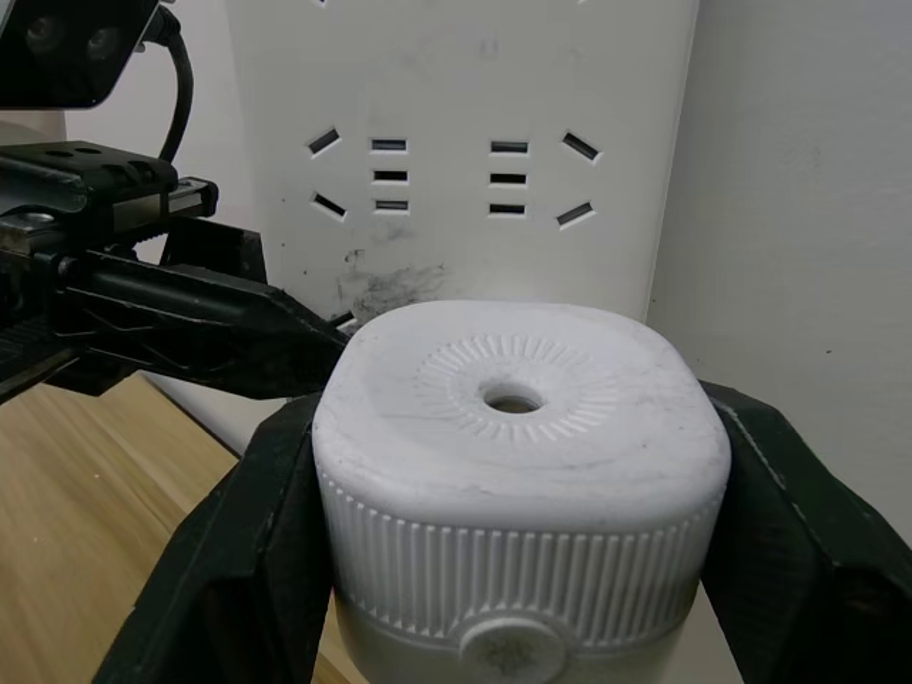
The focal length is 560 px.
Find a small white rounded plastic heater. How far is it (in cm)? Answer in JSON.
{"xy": [523, 456], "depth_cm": 6.6}
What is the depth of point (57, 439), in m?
0.47
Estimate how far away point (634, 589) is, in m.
0.06
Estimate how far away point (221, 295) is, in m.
0.12
